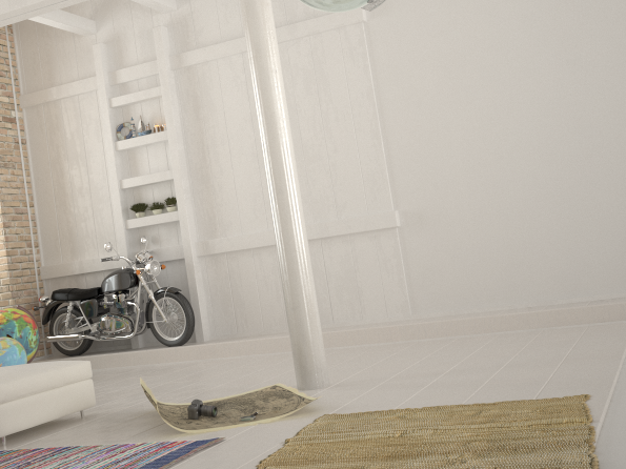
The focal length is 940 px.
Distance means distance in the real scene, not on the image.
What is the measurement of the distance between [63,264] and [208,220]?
81.7 inches

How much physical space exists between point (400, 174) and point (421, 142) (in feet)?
1.30

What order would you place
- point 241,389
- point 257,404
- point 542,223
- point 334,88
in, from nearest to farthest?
point 257,404, point 241,389, point 542,223, point 334,88

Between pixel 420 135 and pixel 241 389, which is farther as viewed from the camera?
pixel 420 135

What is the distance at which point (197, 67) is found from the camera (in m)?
10.9

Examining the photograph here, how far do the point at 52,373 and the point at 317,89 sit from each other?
5073 millimetres

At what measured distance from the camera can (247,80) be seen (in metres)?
10.7

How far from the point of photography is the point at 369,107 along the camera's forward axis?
33.5 feet

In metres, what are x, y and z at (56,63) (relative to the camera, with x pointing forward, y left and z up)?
(11.57, 3.26, 2.18)

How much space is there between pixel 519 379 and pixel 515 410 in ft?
3.75

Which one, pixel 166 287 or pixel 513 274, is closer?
pixel 513 274

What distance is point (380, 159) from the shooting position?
10.2 m

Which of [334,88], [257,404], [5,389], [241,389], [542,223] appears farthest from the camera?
[334,88]

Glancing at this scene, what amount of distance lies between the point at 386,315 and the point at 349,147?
184 centimetres

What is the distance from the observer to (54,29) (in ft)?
38.0

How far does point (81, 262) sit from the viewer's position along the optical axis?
37.5 ft

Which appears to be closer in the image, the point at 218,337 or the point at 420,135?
the point at 420,135

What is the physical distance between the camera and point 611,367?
6.32 metres

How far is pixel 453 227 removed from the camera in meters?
9.98

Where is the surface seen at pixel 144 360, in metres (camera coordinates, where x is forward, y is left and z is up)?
(10.59, 1.91, -1.43)

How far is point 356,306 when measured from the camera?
407 inches

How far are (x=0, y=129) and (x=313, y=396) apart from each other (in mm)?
6515

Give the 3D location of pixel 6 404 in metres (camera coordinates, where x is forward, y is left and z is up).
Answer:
(5.98, 1.99, -1.11)
